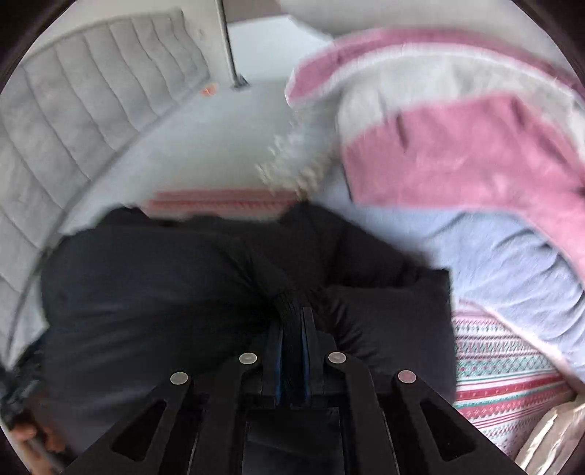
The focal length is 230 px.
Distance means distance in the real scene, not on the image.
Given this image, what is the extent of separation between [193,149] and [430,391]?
60.6 cm

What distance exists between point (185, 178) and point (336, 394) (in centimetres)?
47.8

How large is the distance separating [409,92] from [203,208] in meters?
0.344

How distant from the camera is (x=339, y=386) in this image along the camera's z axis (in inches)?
2.61

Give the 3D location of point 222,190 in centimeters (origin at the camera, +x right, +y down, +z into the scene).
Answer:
(-12.7, -11.2, 38.9)

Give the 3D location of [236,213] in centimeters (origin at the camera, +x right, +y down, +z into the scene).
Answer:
(-9.1, -6.0, 35.3)

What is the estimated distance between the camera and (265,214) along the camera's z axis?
35.0 centimetres

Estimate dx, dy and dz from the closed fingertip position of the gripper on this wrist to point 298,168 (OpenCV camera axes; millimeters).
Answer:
(11, -185, 258)

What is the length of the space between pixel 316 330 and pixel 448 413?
0.064 m

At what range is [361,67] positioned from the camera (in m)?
0.174

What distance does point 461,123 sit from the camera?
13.0cm

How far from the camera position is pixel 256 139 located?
485mm

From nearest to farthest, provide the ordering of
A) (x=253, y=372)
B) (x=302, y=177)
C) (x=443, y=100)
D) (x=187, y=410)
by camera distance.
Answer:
(x=187, y=410) → (x=253, y=372) → (x=443, y=100) → (x=302, y=177)

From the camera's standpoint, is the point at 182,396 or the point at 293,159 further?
the point at 293,159

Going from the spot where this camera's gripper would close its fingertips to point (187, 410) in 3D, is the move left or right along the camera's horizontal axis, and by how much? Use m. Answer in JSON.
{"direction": "left", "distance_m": 0.034}

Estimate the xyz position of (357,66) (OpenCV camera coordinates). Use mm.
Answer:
(71, -201, 176)

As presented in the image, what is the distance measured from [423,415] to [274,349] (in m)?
0.061

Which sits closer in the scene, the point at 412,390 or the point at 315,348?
the point at 412,390

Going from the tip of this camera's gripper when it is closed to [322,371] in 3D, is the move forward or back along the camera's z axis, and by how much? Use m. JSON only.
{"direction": "back", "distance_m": 0.055}

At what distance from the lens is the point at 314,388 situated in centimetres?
6.5

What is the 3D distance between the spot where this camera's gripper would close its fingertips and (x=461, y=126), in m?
0.206

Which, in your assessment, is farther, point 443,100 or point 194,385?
point 443,100

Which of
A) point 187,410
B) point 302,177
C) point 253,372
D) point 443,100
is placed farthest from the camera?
point 302,177

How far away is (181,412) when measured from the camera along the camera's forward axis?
48mm

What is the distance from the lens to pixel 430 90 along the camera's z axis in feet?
0.439

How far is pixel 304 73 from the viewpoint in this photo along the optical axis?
0.762 ft

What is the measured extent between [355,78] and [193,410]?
0.290 m
